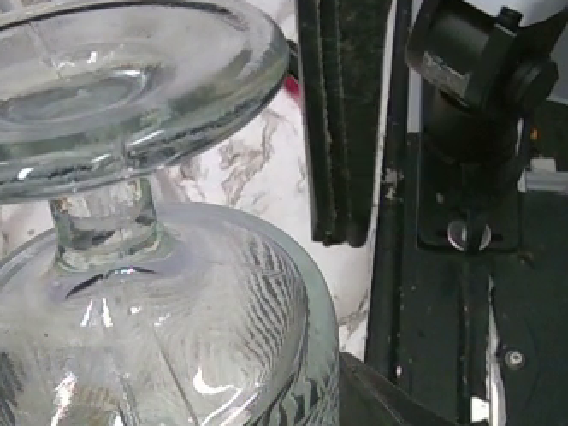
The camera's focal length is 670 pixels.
What's the spatial distance between the point at (185, 65) and the point at (534, 346), in centimetres? Round it.

The distance is about 43 cm.

The point at (526, 418) to the point at (108, 216), how far, in centimetres? Round it.

About 41 cm, straight-line.

Is the point at (534, 346) nearer to the camera than the point at (185, 65), or the other way round?

Should be the point at (185, 65).

How far is the point at (149, 372) from me, looking through this camera, in centimetres? Round it.

Maybe 9 cm.

The point at (399, 171) is how far from the camera, in centimetres? Round it.

About 55 cm.

Compare the depth of the point at (108, 216) and the point at (526, 418). Which is farther?

The point at (526, 418), it's more distant.

Does the point at (289, 142) fall at a range of less than 89 cm from the camera? True or false?

True.

Can you measure the point at (399, 171) to the point at (289, 142), in centimetres? Round it.

Best guess: 9 cm.

